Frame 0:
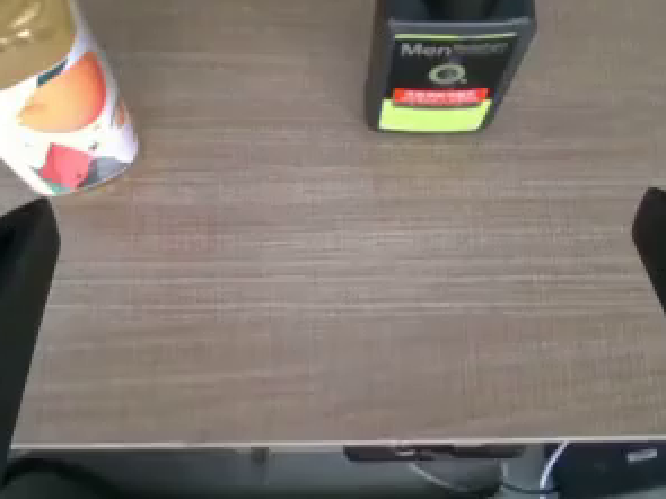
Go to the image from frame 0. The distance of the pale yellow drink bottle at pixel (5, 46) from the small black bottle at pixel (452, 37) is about 16.9 centimeters.
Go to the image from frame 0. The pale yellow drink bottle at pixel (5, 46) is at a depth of 23.9 centimeters.
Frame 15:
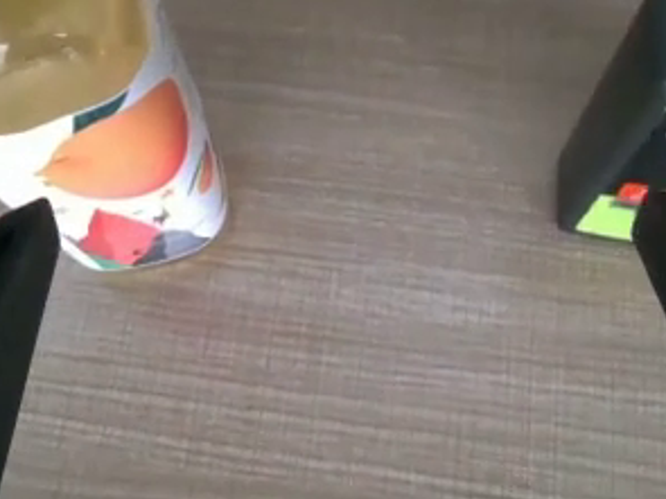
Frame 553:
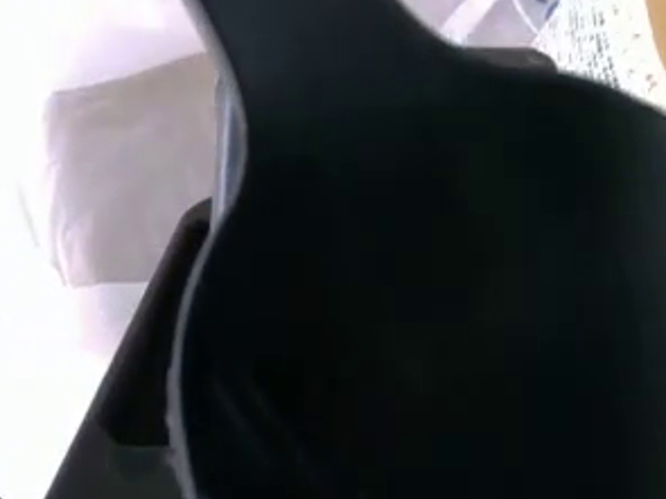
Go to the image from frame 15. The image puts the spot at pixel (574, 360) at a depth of 24.7 centimeters.
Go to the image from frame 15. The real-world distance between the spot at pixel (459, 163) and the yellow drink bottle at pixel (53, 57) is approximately 16.6 centimeters.
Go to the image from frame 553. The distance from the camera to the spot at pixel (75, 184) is 23.2 centimeters.
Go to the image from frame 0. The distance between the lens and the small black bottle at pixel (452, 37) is 29.8 centimeters.
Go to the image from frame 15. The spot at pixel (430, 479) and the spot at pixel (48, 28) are 17.4 centimeters apart.
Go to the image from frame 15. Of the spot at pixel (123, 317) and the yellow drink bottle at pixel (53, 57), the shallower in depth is the yellow drink bottle at pixel (53, 57).
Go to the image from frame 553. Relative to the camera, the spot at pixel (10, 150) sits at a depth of 22.4 centimeters.
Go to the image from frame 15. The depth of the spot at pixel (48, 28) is 13.5 centimeters.
